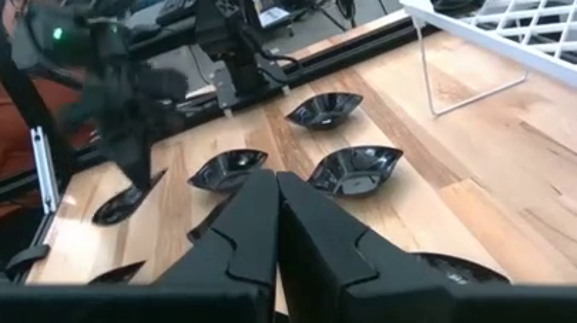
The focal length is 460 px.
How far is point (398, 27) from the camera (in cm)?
83.3
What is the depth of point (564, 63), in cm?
29.5
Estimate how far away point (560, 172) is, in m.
0.41
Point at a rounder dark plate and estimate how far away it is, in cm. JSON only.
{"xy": [355, 170], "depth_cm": 50.7}
